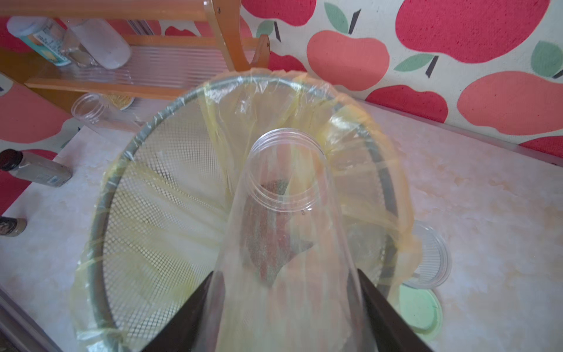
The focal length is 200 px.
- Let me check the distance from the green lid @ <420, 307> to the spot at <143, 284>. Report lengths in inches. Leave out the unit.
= 16.0
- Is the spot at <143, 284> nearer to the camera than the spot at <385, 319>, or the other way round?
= spot at <385, 319>
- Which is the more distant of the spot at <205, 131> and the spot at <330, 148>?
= spot at <205, 131>
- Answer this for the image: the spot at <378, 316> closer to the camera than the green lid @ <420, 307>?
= yes
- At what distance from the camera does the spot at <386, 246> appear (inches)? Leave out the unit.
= 5.1
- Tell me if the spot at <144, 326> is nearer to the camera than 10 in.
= yes
